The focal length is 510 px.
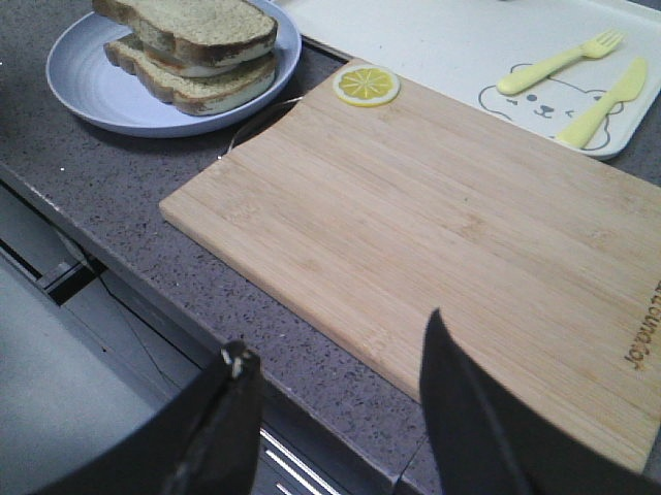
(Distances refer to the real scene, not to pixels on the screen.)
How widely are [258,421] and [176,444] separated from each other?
0.092 feet

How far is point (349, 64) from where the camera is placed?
470 millimetres

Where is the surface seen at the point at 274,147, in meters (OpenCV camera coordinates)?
(-0.042, -0.069, 0.401)

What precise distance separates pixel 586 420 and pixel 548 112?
277mm

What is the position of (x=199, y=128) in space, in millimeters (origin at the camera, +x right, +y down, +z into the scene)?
(-102, -86, 408)

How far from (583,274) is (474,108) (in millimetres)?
173

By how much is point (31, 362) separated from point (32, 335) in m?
0.073

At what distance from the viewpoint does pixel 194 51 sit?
0.413 meters

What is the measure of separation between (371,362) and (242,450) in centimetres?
21.6

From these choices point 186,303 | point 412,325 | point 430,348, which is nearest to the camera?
point 430,348

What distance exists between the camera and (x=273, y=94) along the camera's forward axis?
430mm

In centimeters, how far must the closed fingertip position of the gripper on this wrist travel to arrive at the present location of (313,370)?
19.3

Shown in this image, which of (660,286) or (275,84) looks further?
(275,84)

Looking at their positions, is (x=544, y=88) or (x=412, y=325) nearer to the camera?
(x=412, y=325)

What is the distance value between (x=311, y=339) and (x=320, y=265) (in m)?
0.048

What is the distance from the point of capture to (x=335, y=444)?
28.8cm

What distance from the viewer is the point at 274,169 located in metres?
0.386

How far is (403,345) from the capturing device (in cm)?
29.6

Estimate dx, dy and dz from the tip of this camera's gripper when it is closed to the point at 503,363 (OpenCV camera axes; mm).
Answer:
(96, 40, 171)

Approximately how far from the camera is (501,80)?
46.7 cm

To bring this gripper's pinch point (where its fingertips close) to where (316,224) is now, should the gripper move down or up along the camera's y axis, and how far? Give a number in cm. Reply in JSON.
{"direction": "up", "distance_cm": 4.0}

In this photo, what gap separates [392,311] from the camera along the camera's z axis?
31.0 cm

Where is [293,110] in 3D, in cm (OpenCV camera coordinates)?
(-2.8, -10.5, 43.0)

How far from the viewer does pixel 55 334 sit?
1.257 meters

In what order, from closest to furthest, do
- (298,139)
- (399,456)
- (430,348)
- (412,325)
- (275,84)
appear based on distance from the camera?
(430,348) → (399,456) → (412,325) → (298,139) → (275,84)

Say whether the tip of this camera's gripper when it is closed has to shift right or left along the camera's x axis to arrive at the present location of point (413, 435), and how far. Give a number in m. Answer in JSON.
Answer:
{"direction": "right", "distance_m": 0.044}

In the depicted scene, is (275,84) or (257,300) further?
(275,84)
